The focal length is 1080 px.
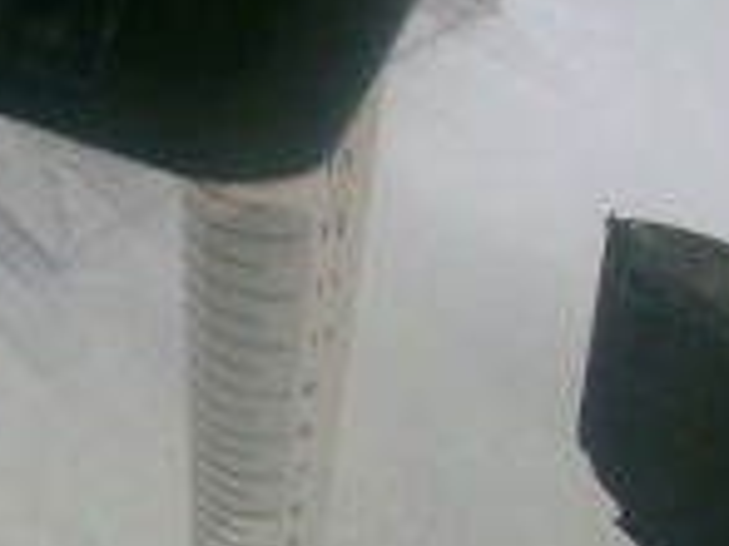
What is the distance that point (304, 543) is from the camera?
10.1 centimetres

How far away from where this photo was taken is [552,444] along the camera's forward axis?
219mm

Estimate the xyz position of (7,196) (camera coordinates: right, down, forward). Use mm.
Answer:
(-88, -19, 257)

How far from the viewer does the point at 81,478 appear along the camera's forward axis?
20.6 centimetres

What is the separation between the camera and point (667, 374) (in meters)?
0.11

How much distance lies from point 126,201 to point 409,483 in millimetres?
99

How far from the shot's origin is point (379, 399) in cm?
22.4

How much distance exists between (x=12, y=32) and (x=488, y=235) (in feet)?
0.69

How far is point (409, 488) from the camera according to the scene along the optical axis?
0.21m

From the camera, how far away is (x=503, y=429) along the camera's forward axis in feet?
0.72

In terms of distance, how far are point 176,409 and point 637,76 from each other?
0.514 ft

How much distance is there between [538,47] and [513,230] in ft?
0.23

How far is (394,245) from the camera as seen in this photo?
0.832ft

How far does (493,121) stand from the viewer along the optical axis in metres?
0.28

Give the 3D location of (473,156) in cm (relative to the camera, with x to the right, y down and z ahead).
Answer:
(2.5, -2.8, 27.5)

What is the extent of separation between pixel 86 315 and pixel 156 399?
29mm

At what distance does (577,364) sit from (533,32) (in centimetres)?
11.5

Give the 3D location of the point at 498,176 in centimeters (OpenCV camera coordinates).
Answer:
(3.1, -2.3, 27.1)
